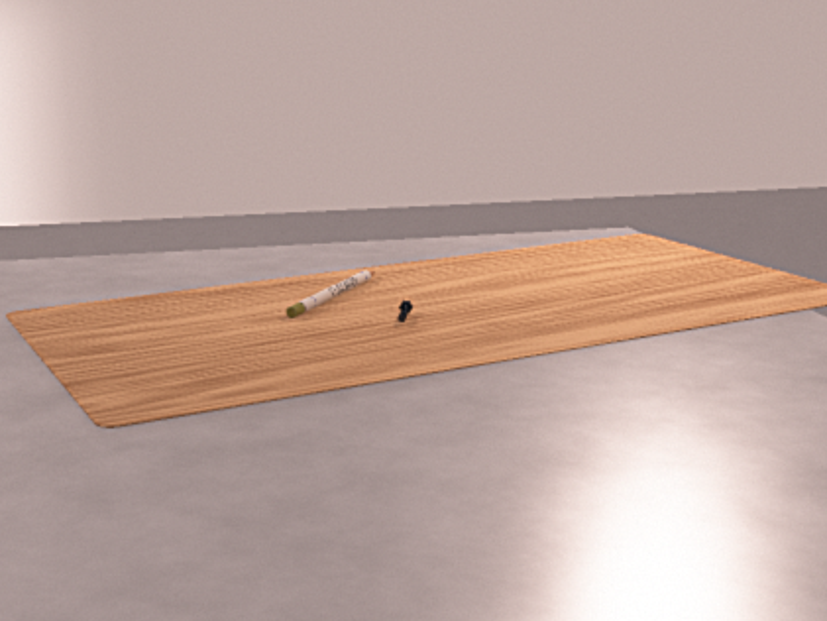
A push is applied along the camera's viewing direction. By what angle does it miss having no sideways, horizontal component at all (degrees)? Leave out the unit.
74
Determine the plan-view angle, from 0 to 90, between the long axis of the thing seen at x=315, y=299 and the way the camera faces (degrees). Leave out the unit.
24
